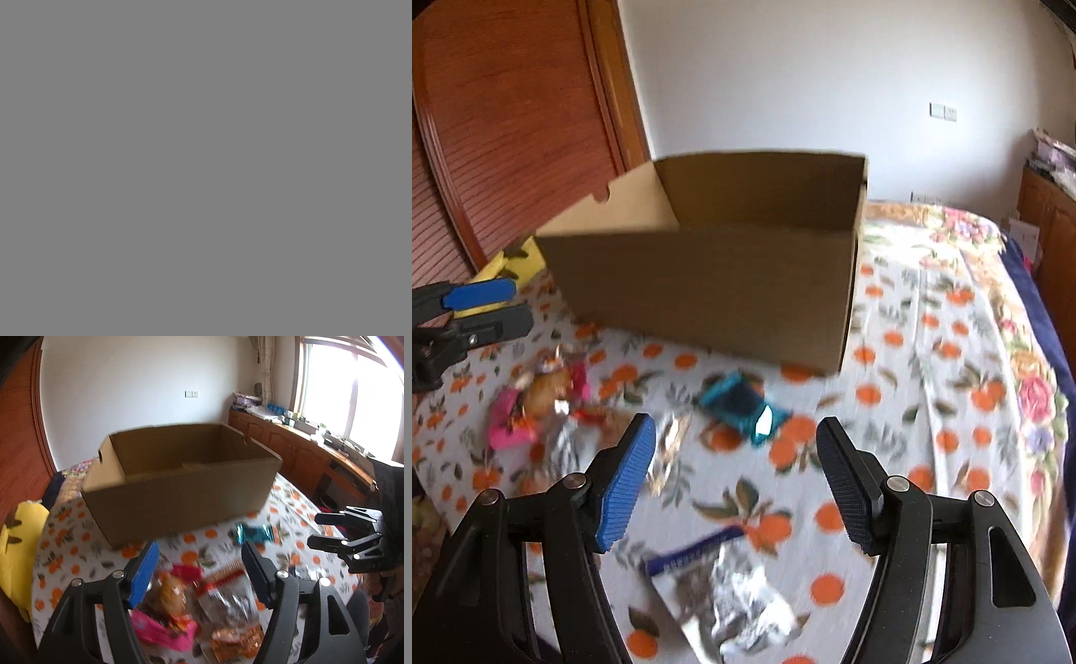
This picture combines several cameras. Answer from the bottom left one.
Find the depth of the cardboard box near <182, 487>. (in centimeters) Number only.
19.1
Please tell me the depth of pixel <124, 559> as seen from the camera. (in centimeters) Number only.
21.2
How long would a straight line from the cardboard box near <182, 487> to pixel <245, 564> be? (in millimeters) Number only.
122
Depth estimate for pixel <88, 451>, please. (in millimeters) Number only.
1527
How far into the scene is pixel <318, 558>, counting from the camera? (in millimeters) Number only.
223
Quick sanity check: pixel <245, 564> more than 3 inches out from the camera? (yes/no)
yes
